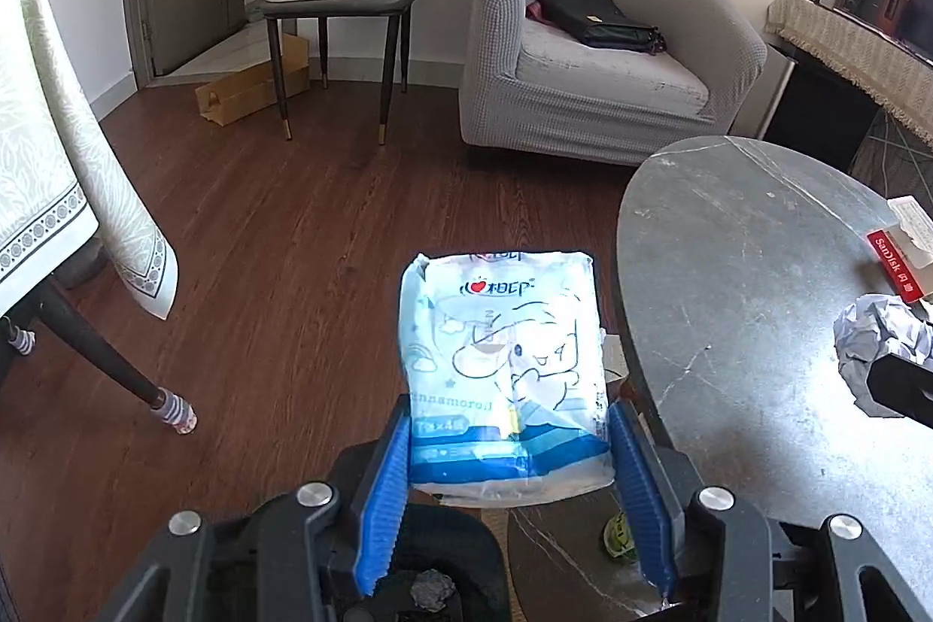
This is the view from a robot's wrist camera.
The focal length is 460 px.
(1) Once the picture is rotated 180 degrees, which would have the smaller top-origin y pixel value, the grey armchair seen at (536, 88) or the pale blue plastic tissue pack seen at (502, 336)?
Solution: the pale blue plastic tissue pack
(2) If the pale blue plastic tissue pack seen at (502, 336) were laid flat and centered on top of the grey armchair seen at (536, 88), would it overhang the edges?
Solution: no
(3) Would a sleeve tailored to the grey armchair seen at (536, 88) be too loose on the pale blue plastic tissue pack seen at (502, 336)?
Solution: yes
